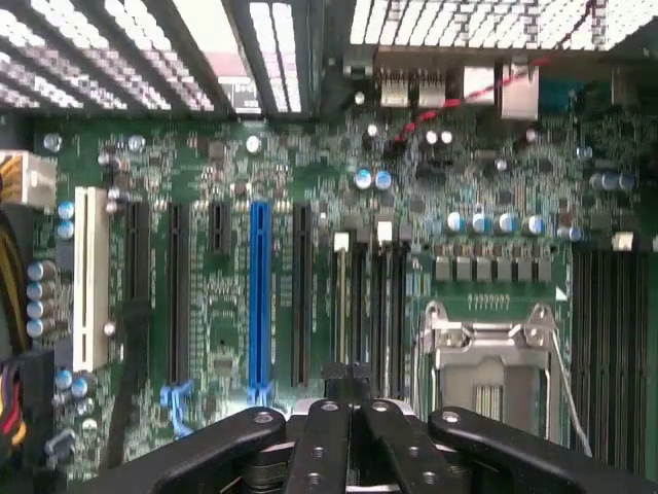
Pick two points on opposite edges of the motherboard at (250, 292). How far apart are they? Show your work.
Physical size ≈ 26.3 cm
Edge pixels: (56, 300), (573, 281)
Size in the image = sqrt((573 - 56)^2 + (300 - 281)^2) = 517 px
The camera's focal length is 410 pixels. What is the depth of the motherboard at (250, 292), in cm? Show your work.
Distance from the camera = focal length * physical size / size in the image = 410 * 26.3 / 517 = 20.9 cm
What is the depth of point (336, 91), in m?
0.20
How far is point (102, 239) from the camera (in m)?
0.20
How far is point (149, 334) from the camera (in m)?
0.20
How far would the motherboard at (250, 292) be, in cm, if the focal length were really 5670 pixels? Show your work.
Distance from the camera = focal length * physical size / size in the image = 5670 * 26.3 / 517 = 288.4 cm
